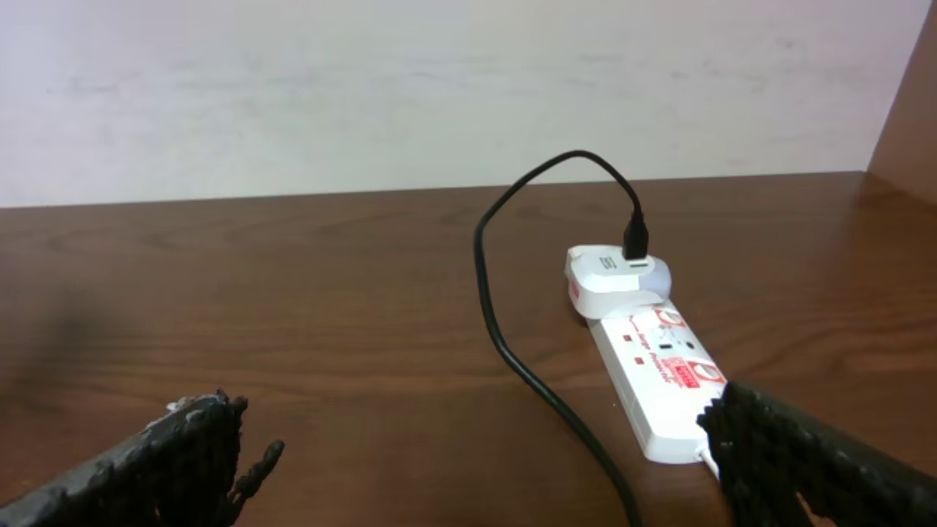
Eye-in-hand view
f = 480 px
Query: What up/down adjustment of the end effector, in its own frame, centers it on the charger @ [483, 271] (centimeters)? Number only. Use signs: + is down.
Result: 12.2
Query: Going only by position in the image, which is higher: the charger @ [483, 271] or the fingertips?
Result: the charger @ [483, 271]
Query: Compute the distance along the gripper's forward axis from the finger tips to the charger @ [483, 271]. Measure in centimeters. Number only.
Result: 32.8
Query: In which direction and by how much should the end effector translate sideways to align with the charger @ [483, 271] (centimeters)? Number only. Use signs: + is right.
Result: 1.6
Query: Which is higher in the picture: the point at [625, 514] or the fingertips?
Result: the fingertips
